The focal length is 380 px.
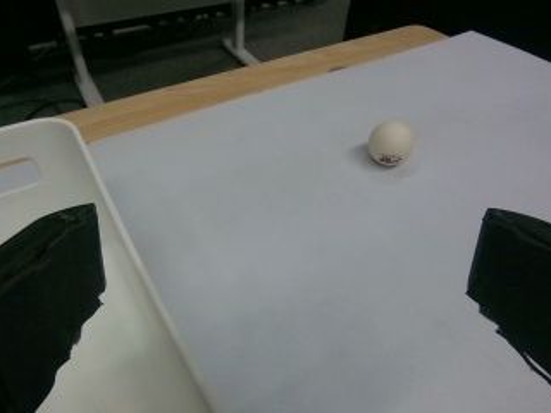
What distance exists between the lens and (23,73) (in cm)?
155.1

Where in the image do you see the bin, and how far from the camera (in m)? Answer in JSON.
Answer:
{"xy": [16, 178], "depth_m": 0.308}

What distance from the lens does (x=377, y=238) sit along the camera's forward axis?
29.8 cm

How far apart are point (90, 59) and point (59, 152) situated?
73.21 inches

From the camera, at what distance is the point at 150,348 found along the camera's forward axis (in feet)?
0.715

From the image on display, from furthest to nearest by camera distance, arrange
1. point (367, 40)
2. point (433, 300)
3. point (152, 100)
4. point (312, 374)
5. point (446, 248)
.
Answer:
point (367, 40) → point (152, 100) → point (446, 248) → point (433, 300) → point (312, 374)

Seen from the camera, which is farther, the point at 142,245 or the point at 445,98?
the point at 445,98

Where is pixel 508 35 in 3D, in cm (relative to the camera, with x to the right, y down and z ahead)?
(56.1, -41.3, 93.3)

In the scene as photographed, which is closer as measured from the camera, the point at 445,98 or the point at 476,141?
the point at 476,141

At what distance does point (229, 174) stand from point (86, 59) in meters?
1.822

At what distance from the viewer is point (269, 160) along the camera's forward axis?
353 millimetres

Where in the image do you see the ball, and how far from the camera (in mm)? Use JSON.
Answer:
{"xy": [390, 141], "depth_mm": 336}

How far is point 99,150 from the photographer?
345 mm

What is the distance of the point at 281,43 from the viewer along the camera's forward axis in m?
2.020

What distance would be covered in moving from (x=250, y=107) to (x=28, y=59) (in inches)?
56.65

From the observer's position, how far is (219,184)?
0.325 m

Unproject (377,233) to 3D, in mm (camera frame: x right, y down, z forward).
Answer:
(80, 21, 301)

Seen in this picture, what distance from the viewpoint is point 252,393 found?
0.209m

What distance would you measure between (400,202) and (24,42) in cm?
161.2
